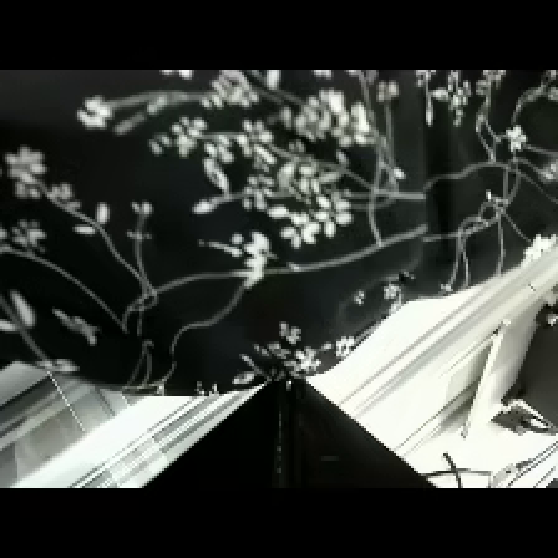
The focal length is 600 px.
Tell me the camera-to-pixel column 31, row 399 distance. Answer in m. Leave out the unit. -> 0.190
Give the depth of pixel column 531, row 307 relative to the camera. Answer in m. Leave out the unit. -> 0.347
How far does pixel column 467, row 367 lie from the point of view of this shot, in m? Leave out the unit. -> 0.356
